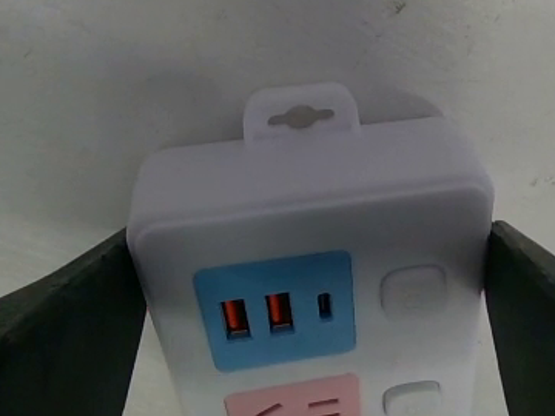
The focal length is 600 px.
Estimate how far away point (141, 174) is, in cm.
13.4
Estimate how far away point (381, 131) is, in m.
0.142
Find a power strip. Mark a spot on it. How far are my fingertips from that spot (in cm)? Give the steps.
Where the fingertips would meet: at (320, 232), depth ~ 14.8 cm
Power strip: at (307, 251), depth ~ 12.6 cm
Forward = object depth - fingertip depth = 12.6 - 14.8 = -2.2 cm
Right of the fingertips ~ -0.1 cm
Down from the fingertips ~ 0.0 cm
Distance = sqrt(forward**2 + right**2 + down**2) = sqrt((-2.2)**2 + (-0.1)**2 + 0.0**2) = 2.2 cm
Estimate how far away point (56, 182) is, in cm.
14.3
